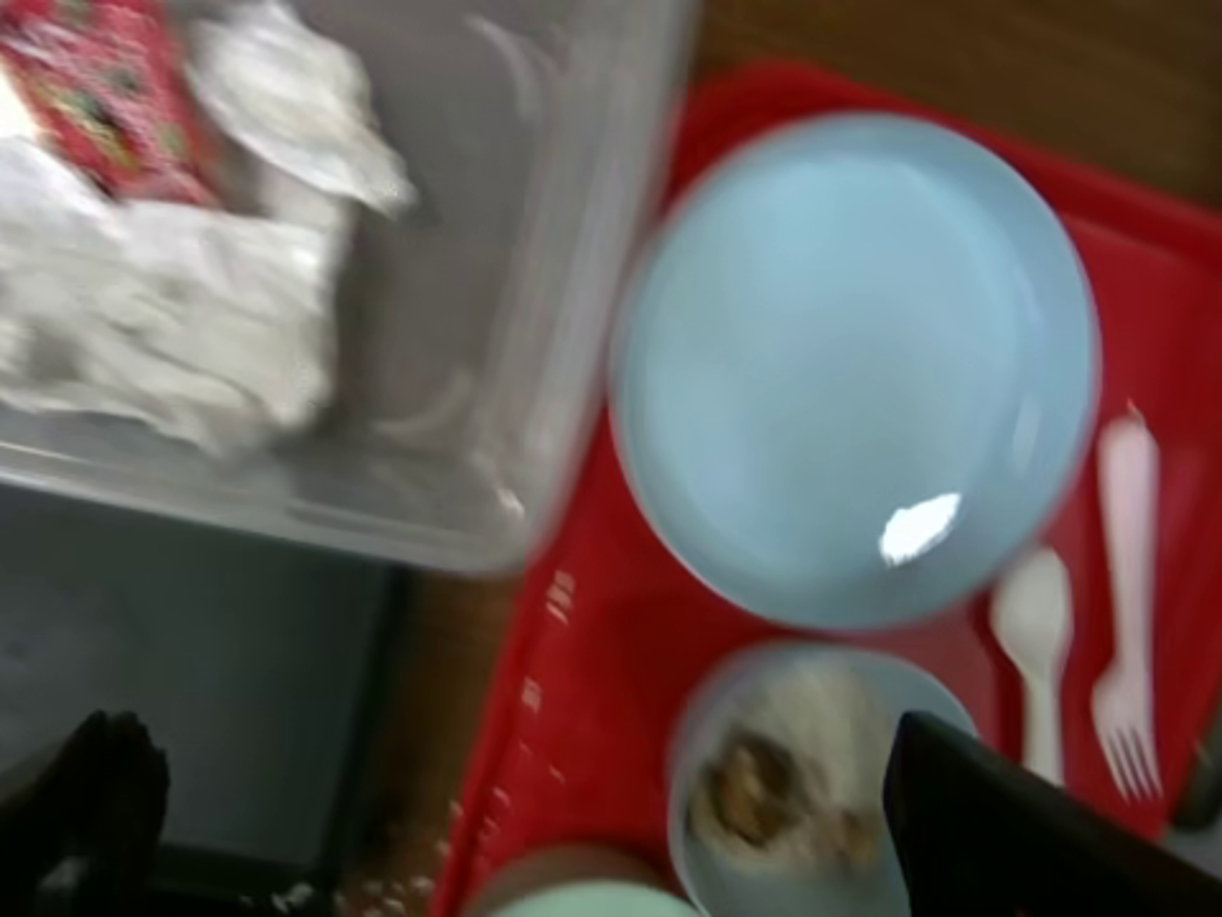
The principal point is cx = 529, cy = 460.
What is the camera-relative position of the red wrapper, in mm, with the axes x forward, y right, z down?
[244, -129, -119]
